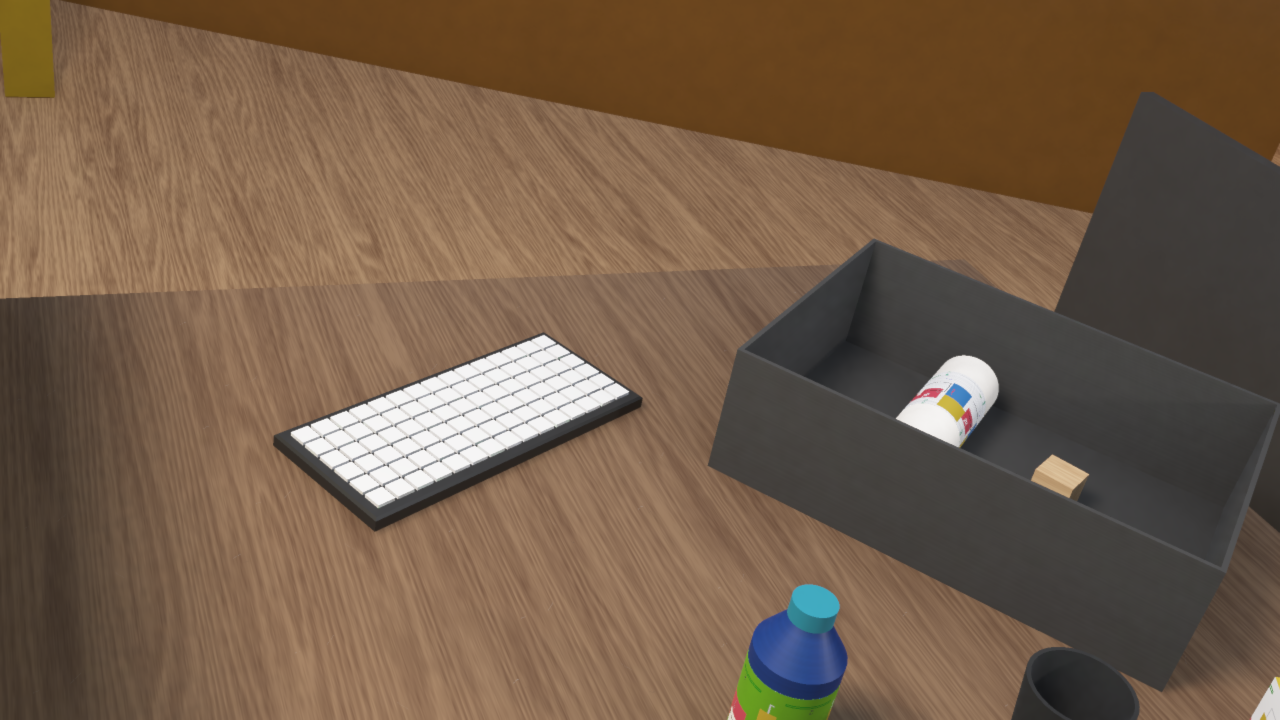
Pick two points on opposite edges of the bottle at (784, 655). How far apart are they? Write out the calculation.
True size ≈ 6.0 cm
Edge pixels: (750, 645), (843, 674)
Size in pixels = √((843 − 750)² + (674 − 645)²) = 97 px
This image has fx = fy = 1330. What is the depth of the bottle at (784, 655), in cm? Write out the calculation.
Depth = focal length × true size / size in pixels = 1330 × 6.0 / 97 = 82.3 cm
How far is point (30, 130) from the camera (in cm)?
315.1
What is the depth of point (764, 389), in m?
1.094
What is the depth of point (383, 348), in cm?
121.9
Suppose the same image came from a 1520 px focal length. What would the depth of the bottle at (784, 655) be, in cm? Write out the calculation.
Depth = focal length × true size / size in pixels = 1520 × 6.0 / 97 = 94.0 cm
